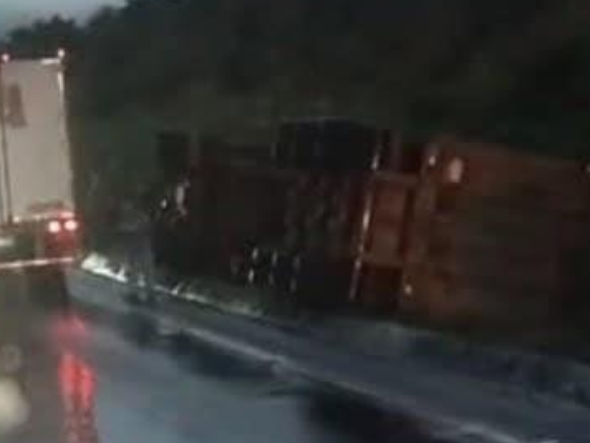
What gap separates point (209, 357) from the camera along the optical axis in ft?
91.7

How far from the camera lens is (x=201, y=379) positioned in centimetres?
2530

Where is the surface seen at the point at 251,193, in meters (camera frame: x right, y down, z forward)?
(-0.60, -0.38, 38.21)

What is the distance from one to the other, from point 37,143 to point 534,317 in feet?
42.7

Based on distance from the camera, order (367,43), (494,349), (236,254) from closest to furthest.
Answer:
(494,349) → (236,254) → (367,43)

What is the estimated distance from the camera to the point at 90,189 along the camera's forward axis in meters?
59.8

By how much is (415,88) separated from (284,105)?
11103mm

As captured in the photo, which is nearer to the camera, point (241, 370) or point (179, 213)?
point (241, 370)

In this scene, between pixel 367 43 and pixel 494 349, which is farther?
pixel 367 43

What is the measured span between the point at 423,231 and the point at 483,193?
91 centimetres

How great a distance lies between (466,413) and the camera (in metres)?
20.8

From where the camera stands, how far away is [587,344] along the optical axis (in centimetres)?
2452

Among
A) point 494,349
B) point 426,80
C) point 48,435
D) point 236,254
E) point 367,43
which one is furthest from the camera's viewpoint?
point 367,43

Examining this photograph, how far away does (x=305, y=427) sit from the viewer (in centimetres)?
2047

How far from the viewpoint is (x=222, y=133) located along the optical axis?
5847 centimetres

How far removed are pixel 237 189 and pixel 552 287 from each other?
38.1ft

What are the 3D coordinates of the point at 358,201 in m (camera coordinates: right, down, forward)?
(0.68, -0.21, 30.25)

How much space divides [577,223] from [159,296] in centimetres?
1178

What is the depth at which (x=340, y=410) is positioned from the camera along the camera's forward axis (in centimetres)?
2166

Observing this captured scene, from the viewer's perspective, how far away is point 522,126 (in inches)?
1648

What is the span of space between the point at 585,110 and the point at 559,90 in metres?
4.09

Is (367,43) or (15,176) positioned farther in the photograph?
(367,43)

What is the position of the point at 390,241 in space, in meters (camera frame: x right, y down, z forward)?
(1.01, 0.21, 29.93)
